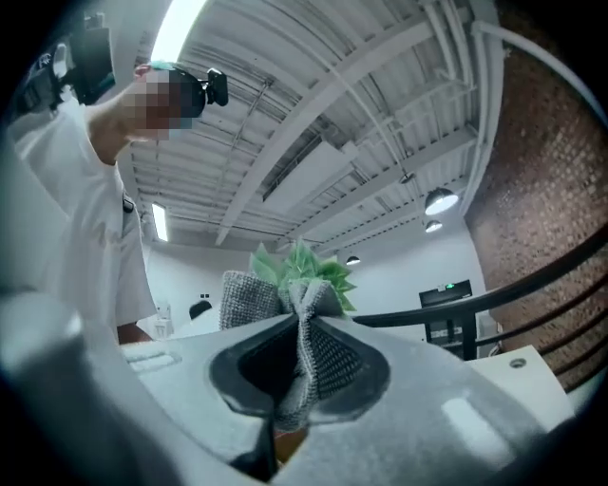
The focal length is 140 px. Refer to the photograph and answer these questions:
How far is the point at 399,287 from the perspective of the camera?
4582mm

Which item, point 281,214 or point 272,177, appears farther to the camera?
point 281,214

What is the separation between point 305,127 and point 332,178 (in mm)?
883

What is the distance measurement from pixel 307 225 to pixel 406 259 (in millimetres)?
3766

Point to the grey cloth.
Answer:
(309, 341)

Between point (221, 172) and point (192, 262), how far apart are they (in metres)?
2.490

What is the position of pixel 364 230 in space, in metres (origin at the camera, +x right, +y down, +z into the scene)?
(1.913, -0.439, 4.476)

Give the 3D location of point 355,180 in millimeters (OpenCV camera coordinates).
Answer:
(946, -1189, 2503)

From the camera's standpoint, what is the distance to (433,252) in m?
3.872

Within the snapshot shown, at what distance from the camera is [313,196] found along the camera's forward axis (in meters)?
2.282

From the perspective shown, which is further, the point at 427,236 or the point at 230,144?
the point at 427,236

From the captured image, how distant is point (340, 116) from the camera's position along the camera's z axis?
134.8 centimetres

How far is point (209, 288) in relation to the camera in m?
3.140

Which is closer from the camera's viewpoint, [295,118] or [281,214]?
[295,118]

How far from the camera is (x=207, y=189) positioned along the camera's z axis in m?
2.089

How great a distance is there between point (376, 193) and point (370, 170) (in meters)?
0.437

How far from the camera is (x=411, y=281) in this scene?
4321 millimetres

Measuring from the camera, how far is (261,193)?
8.084ft
